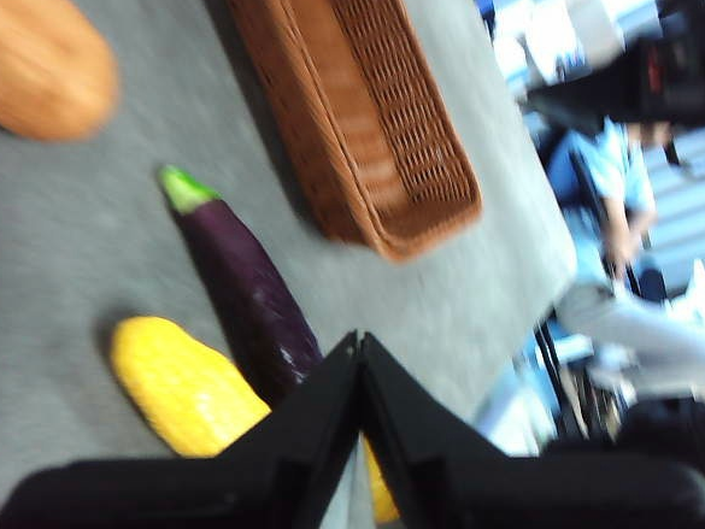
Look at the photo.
To reach the basket at (386, 176), the eggplant would have to move horizontally in the image, toward the right.
Judged by distance to the camera, the basket at (386, 176) versus the eggplant is farther.
Sliding the basket at (386, 176) over to the eggplant would move it in the image in this vertical direction: down.
